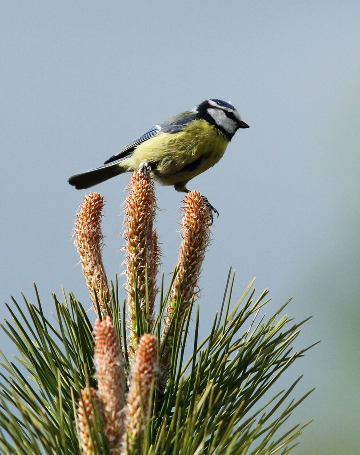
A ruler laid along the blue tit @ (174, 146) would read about 4.2 inches.
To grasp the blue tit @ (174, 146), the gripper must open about 2.3 inches.
